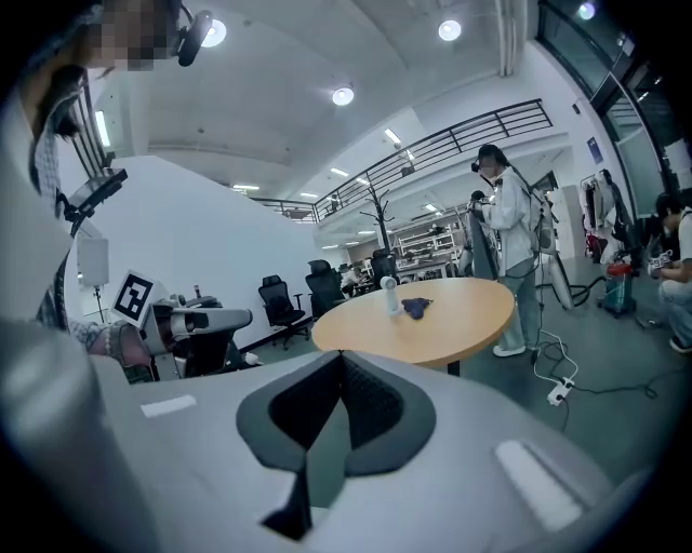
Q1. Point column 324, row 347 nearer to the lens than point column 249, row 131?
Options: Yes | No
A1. Yes

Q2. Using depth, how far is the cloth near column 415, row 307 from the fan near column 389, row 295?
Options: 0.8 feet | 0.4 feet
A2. 0.4 feet

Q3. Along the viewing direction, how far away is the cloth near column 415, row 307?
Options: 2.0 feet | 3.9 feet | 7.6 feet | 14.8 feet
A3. 2.0 feet

